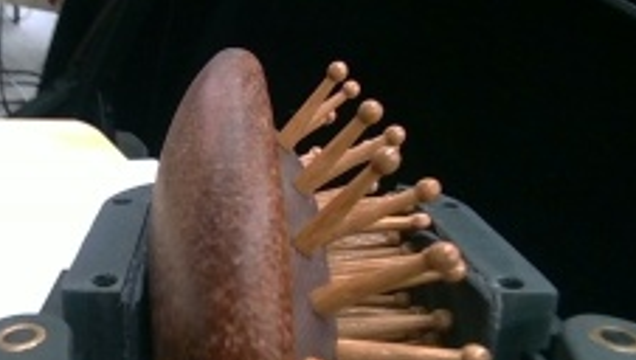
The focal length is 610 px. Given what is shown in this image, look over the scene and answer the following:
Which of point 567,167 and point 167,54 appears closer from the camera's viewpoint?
point 567,167

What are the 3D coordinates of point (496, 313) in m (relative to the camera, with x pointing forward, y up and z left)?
(0.085, -0.018, -0.023)

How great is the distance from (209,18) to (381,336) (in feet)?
4.89

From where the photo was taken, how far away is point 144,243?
0.305 feet

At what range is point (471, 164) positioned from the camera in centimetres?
119.9

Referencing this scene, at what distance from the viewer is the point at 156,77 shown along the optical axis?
1.51 m

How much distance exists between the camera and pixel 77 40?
1.40 meters

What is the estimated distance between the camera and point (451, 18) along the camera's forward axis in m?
1.20

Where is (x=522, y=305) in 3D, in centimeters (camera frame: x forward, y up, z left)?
(8.5, -1.6, -2.6)

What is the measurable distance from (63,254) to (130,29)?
1.09 m

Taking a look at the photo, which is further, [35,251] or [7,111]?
[7,111]

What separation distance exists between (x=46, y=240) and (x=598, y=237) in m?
0.95

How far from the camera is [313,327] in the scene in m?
0.09

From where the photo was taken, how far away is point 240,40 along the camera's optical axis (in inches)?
57.71

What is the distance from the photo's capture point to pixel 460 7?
3.890 ft

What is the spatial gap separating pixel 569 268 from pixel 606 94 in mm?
297

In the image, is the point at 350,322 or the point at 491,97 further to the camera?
the point at 491,97
